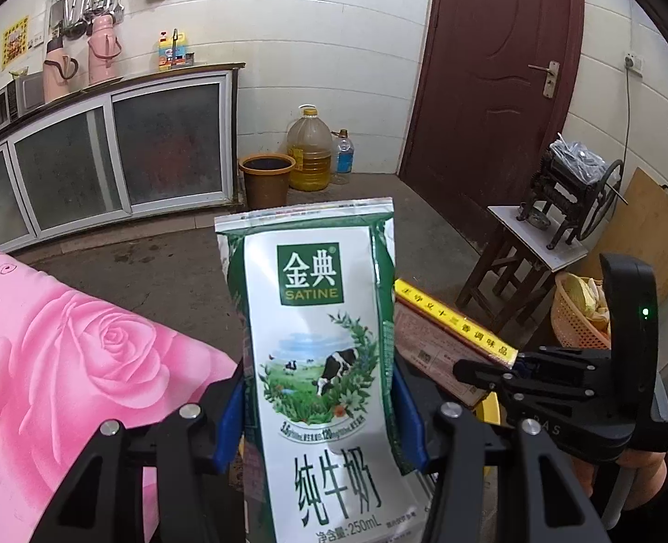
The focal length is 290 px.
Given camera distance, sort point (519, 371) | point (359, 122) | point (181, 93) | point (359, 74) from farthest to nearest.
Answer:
point (359, 122) > point (359, 74) > point (181, 93) > point (519, 371)

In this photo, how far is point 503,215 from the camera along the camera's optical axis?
2.563 ft

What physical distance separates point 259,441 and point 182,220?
1.310 m

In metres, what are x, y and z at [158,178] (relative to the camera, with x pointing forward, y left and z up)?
(0.999, 0.740, 0.406)

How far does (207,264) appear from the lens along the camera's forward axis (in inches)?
41.53

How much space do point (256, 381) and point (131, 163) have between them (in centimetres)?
124.3

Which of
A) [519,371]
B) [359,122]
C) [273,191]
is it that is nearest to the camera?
[519,371]

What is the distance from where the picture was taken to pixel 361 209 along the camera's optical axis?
103mm

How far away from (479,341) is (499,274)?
129.6cm

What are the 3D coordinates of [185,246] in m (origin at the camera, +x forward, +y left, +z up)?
(1.122, 0.646, 0.118)

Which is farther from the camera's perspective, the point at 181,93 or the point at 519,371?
the point at 181,93

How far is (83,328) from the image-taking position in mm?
182

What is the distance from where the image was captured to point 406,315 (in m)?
0.220

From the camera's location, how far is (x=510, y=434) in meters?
0.065

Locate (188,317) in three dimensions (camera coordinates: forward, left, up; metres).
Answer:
(0.851, 0.484, -0.149)

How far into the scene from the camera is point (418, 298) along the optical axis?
0.713ft

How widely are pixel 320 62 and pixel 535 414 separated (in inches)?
71.24

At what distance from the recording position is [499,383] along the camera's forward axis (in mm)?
155

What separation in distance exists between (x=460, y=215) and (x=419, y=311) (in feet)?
4.888

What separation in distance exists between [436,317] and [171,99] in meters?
1.147

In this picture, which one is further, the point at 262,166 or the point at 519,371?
the point at 262,166

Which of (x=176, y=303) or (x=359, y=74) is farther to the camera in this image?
(x=359, y=74)

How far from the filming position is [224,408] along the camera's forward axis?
7.5cm
